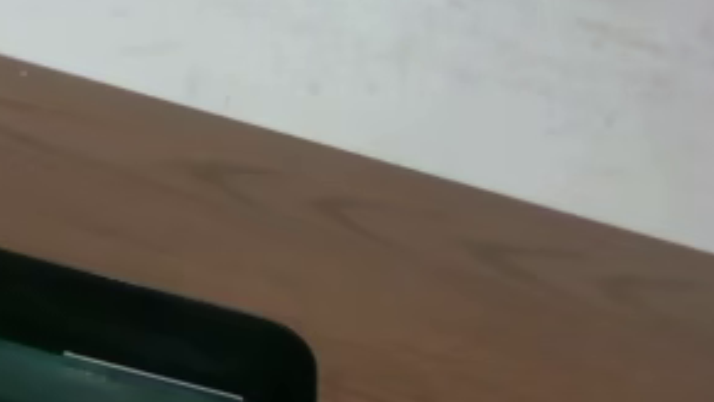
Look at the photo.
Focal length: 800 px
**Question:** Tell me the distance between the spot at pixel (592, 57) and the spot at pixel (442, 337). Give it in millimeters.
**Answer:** 263 mm

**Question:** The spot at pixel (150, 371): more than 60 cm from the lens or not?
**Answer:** no

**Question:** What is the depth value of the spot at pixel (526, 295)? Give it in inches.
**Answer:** 20.5 in

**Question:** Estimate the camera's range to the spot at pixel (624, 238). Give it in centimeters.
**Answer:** 65.1 cm

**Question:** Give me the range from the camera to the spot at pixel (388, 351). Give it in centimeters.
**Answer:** 41.9 cm

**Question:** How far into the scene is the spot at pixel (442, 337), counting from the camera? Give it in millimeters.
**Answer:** 450 mm

